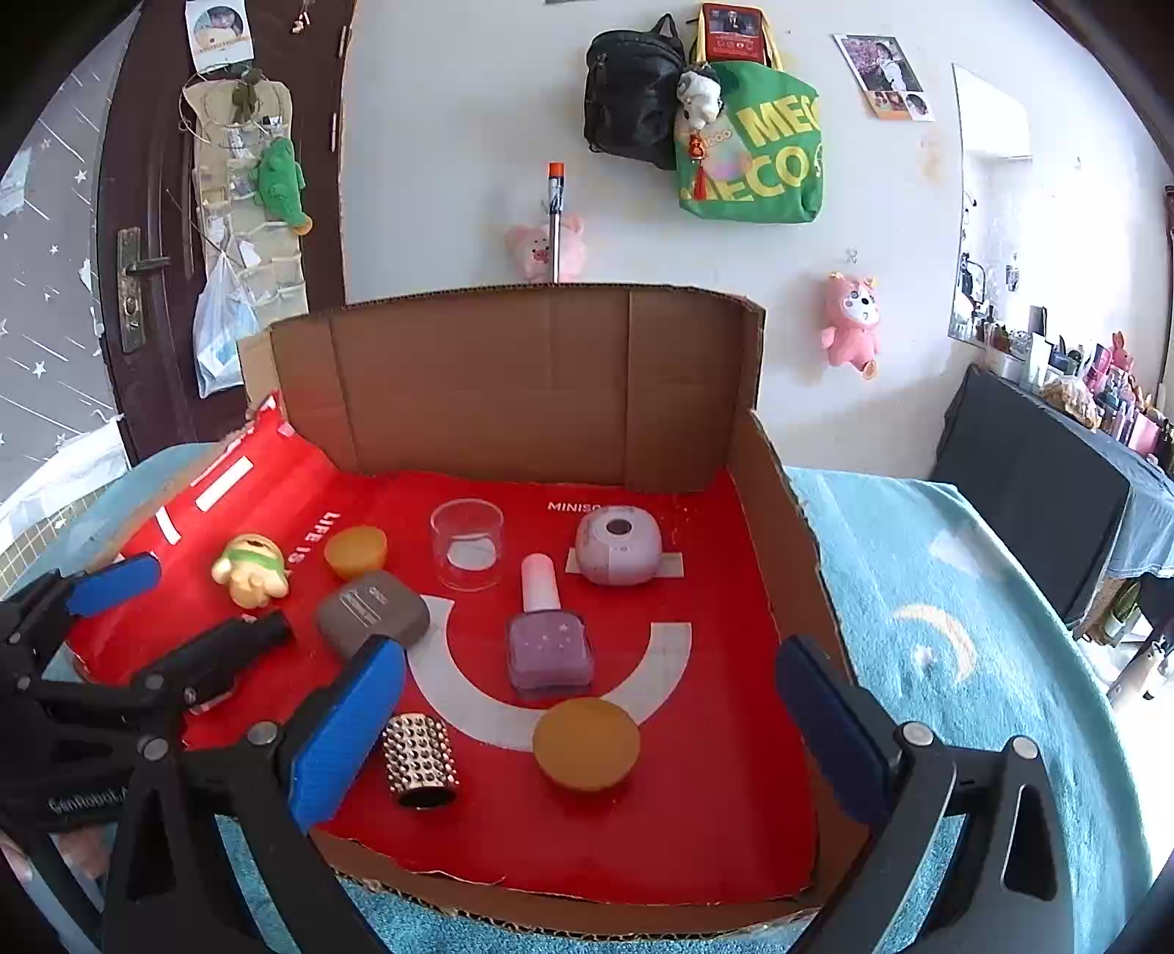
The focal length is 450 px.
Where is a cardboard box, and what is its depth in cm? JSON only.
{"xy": [513, 381], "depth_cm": 27.9}
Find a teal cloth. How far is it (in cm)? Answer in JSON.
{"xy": [939, 624], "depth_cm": 19.9}
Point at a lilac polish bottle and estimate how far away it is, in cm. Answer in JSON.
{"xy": [547, 631], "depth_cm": 18.0}
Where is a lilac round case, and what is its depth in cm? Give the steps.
Pixel: (618, 544)
Opposite edges: (574, 546), (662, 546)
Size in pixels = 662 - 574 = 88 px
Actual size ≈ 4.6 cm
Depth = focal length * actual size / size in pixels = 450 * 4.6 / 88 = 23.5 cm
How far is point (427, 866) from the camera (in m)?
0.108
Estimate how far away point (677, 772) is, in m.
0.144
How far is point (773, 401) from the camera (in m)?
1.087
